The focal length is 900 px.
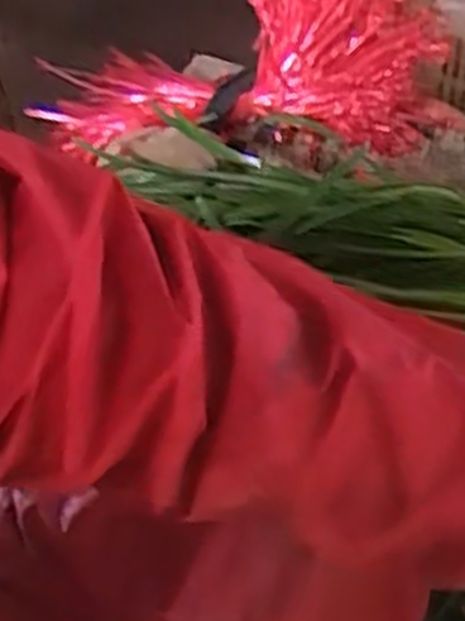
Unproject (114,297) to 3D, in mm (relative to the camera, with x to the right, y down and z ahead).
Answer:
(-41, -3, 334)

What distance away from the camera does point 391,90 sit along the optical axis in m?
0.785

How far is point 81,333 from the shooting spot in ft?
1.050

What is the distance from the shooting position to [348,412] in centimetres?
33.2

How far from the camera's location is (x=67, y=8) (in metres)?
1.523

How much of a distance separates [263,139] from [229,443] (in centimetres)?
51.6

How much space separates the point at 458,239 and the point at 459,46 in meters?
0.255

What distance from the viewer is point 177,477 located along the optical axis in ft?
1.147

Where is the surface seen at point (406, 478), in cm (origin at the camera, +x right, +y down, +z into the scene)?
(6.8, 6.5, 34.3)

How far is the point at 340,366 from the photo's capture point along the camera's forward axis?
0.335 meters

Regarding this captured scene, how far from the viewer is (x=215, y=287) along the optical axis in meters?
0.337

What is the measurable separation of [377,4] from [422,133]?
108 mm

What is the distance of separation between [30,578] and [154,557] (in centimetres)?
5.7

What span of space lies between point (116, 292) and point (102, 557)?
0.157m

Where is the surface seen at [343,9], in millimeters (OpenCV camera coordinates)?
(93, -241, 778)

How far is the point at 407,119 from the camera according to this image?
0.799 metres

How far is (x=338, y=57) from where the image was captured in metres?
0.789

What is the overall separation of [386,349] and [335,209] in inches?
13.90
